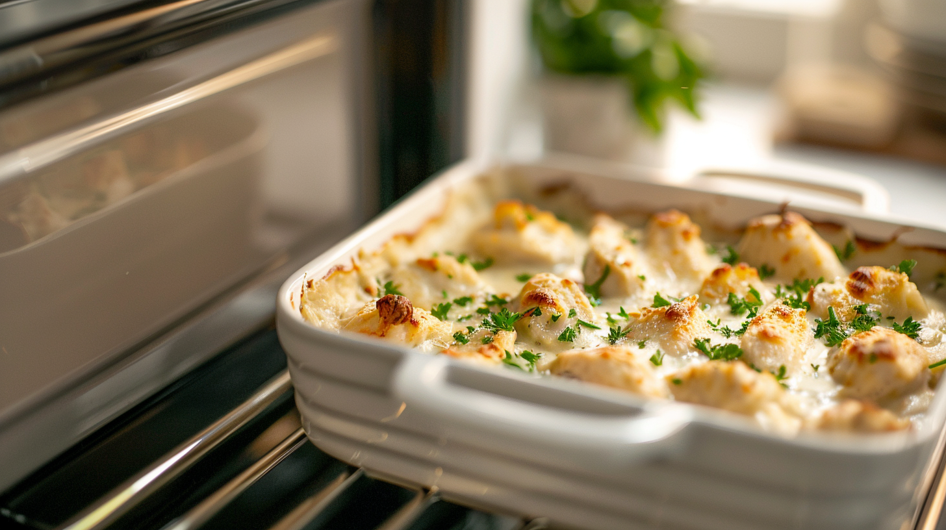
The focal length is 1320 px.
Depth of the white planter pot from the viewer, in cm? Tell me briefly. The depth of the white planter pot is 104.3 cm.
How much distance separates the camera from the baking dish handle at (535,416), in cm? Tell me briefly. The baking dish handle at (535,416) is at a depth of 49.5 cm.
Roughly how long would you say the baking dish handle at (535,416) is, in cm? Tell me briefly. Lengthwise, the baking dish handle at (535,416) comes in at around 11.3 cm.
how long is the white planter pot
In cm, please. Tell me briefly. The estimated length of the white planter pot is 11.0 cm.
